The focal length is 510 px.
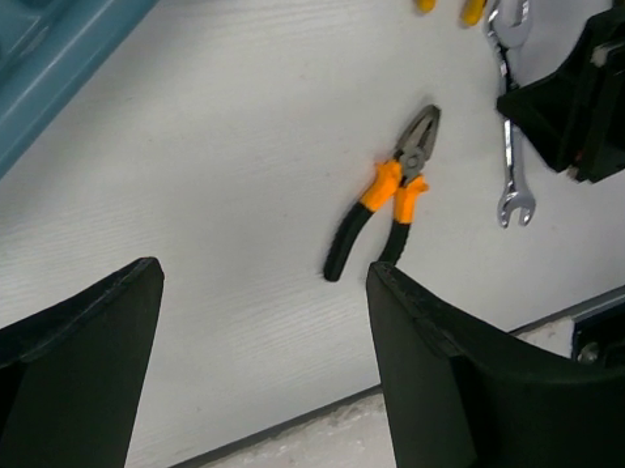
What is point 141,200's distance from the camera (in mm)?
299

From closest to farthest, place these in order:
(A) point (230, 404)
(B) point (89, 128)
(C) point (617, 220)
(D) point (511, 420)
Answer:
(D) point (511, 420) → (B) point (89, 128) → (A) point (230, 404) → (C) point (617, 220)

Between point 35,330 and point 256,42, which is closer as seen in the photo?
point 35,330

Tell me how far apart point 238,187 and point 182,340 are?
0.112 meters

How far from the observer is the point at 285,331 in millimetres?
376

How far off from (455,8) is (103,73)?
0.230 metres

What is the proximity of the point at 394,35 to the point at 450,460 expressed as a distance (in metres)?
0.296

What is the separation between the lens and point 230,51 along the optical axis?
289 millimetres

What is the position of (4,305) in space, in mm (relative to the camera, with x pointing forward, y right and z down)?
(287, -179, 42)

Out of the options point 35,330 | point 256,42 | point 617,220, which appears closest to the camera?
point 35,330

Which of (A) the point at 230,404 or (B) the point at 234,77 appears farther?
(A) the point at 230,404

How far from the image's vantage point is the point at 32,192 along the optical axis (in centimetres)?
27.2

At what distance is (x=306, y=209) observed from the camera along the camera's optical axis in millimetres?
347

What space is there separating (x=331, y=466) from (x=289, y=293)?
17.8 centimetres

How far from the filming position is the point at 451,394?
0.082 meters

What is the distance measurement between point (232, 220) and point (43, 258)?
114 millimetres

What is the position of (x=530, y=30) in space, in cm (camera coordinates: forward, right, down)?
(37.1, 15.8, -14.8)

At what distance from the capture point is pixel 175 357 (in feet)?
1.138

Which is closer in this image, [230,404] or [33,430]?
[33,430]

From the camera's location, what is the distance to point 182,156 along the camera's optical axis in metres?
0.299

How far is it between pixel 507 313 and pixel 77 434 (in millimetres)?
440

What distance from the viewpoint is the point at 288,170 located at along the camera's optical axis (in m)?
0.331

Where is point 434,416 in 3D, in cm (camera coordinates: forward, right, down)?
(9.1, 2.1, 3.2)
